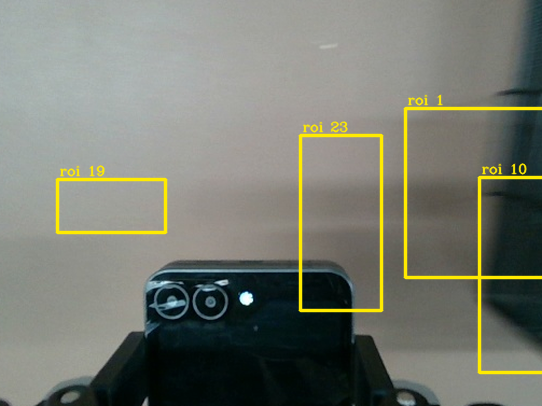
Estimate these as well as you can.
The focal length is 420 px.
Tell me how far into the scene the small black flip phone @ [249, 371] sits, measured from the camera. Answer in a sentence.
The small black flip phone @ [249, 371] lies at roughly 141mm from the camera.
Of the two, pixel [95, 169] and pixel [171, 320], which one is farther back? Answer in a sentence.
Of pixel [95, 169] and pixel [171, 320], the one with the larger depth is pixel [95, 169].
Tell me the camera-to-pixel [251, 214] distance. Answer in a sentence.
The z-distance from the camera to pixel [251, 214] is 359mm.
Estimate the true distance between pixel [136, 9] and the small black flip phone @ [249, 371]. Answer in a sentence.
Taking depth into account, pixel [136, 9] and the small black flip phone @ [249, 371] are 291mm apart.
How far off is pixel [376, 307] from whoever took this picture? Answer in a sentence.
The depth of pixel [376, 307] is 384mm.
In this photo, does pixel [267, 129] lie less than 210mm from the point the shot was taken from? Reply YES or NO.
NO
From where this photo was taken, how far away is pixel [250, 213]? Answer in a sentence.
Along the camera's viewing axis, pixel [250, 213] is 359mm out.
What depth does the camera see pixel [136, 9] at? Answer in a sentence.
The camera sees pixel [136, 9] at a depth of 321mm.
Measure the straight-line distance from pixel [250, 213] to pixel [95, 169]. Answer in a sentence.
A string stretched from pixel [250, 213] to pixel [95, 169] would measure 132mm.
